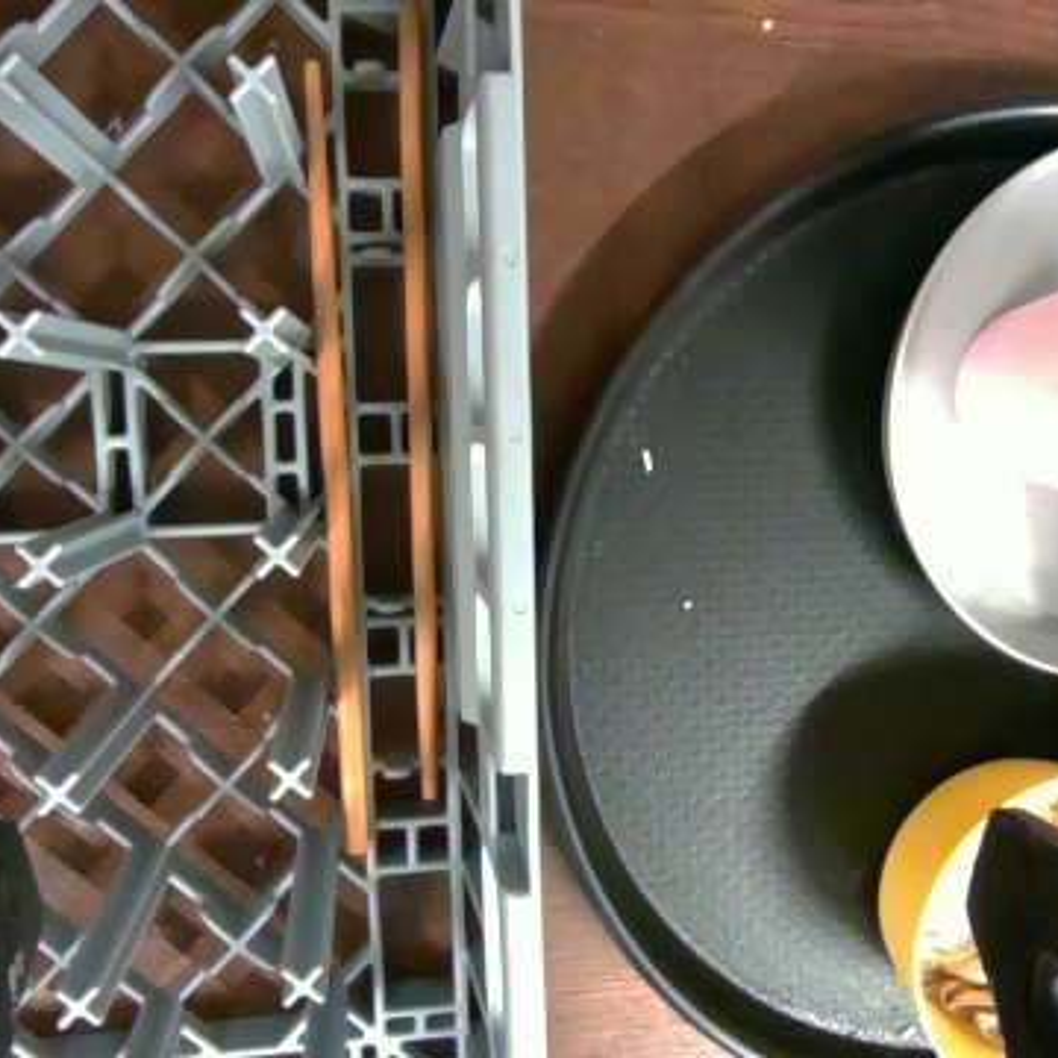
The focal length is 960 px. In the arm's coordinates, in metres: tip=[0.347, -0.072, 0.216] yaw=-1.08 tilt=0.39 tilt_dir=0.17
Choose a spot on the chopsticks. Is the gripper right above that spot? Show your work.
Chopsticks: pixel (339, 442)
Going straight down, the gripper lands at: (422, 579)
Offset right in the image ≈ -0.026 m
Offset up in the image ≈ 0.043 m
Image right, in the arm's axes = (cos(yaw), sin(yaw)) = (cos(-1.08), sin(-1.08)) = (0.471, -0.882)
Image up, in the arm's axes = (-sin(yaw), cos(yaw)) = (0.882, 0.471)
Move = offset right × image right + offset up × image up = -0.026 × (0.471, -0.882) + 0.043 × (0.882, 0.471) = (0.026, 0.043) m
Goal = tip + move = (0.347, -0.072) + (0.026, 0.043) = (0.373, -0.029) m
Distance to move = √(0.026² + 0.043²) = 0.050 m
Lined up (within 0.02 m)? 0.050 ≥ 0.02, so no
